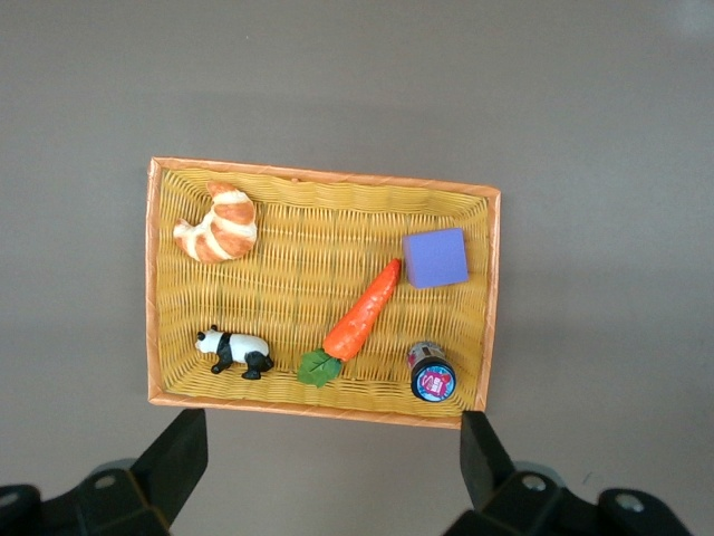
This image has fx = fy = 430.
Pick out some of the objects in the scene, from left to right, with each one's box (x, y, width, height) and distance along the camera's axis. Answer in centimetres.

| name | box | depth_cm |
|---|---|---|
| yellow wicker basket | [146, 157, 354, 271] | 54.5 |
| croissant | [173, 181, 84, 83] | 49.3 |
| panda figurine | [195, 325, 79, 55] | 52.4 |
| orange carrot | [322, 259, 79, 103] | 51.9 |
| blue block | [403, 228, 66, 61] | 48.3 |

